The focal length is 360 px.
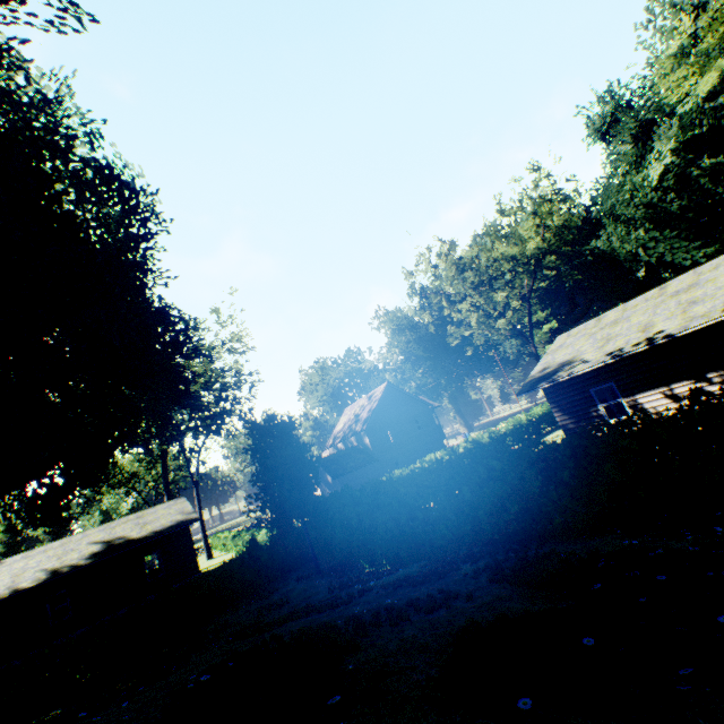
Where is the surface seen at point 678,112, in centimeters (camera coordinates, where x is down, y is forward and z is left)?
(-2539, 3684, -3218)

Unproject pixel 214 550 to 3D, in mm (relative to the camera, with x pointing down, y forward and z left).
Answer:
(24829, 47719, 19460)

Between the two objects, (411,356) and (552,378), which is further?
(411,356)

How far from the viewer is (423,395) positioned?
76.2m

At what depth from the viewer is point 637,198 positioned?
4344cm

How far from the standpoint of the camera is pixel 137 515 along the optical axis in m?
28.5

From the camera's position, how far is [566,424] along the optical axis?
17141 mm

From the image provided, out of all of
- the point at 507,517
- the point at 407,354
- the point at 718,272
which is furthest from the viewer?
the point at 407,354

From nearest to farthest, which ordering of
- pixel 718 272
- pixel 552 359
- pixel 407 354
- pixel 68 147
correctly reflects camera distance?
1. pixel 68 147
2. pixel 718 272
3. pixel 552 359
4. pixel 407 354

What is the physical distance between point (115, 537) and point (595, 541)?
29.5 meters

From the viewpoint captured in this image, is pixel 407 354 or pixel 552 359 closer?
pixel 552 359

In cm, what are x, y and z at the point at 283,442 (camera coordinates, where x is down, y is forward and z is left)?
(413, 1848, 401)

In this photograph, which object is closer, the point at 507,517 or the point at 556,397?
the point at 507,517

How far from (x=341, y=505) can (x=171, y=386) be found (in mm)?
12540

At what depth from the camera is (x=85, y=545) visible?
24.5 meters

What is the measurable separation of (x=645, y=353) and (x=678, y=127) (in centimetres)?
4079

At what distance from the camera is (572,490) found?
7.67 metres

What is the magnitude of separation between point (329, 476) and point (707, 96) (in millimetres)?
53940

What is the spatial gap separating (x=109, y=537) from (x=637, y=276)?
232 ft

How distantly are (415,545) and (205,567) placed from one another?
31836mm

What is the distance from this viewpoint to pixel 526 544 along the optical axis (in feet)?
25.3

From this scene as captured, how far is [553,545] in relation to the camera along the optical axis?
7.09 m

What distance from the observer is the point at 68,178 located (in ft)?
41.3
